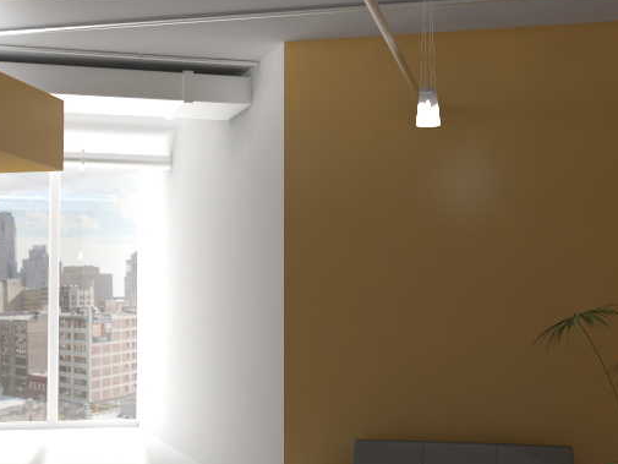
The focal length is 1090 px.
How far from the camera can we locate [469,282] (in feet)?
32.8

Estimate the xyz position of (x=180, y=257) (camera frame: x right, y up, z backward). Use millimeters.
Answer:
(-1772, -355, -14875)

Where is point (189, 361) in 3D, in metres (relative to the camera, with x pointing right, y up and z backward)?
(-1.58, -1.71, -14.22)

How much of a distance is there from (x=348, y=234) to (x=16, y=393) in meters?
9.00

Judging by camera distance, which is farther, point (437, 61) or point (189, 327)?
point (189, 327)

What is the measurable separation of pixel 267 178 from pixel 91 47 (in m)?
2.17

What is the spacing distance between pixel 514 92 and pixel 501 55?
1.19 ft

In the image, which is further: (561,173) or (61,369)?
(61,369)

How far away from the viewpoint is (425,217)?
10115 millimetres

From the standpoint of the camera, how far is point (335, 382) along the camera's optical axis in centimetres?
1017

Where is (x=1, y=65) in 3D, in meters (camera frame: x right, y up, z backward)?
(-3.08, 1.67, -10.76)

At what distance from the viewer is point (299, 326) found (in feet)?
33.7

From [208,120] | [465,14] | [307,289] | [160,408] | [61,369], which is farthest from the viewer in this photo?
[61,369]

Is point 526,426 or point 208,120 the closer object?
point 526,426

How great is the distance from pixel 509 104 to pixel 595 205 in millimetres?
1184

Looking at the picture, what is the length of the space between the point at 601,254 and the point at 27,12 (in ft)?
18.0

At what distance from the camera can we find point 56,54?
429 inches

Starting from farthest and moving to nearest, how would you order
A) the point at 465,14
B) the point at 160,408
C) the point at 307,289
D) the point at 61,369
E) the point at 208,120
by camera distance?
1. the point at 61,369
2. the point at 160,408
3. the point at 208,120
4. the point at 307,289
5. the point at 465,14

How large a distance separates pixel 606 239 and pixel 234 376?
4.38 m

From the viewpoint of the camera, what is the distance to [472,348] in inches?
391

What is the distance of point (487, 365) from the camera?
9907 millimetres

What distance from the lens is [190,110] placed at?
1190 centimetres

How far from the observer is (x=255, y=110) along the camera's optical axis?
11.4 metres
